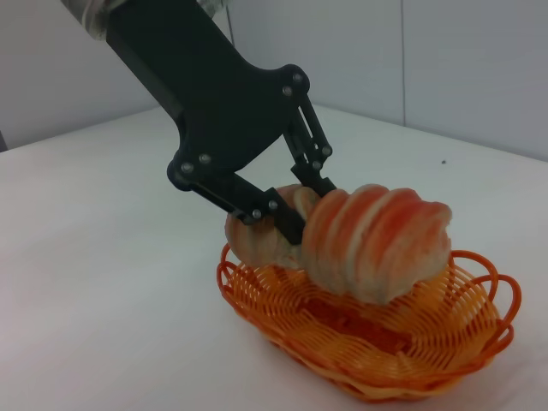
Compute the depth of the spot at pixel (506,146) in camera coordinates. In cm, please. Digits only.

52.1

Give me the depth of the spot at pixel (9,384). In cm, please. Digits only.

31.8

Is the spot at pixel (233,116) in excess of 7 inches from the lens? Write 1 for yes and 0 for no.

1

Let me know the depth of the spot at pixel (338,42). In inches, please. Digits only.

26.9

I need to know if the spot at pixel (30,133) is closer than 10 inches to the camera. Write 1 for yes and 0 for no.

0

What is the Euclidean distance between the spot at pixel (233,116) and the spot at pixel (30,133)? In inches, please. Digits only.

27.9

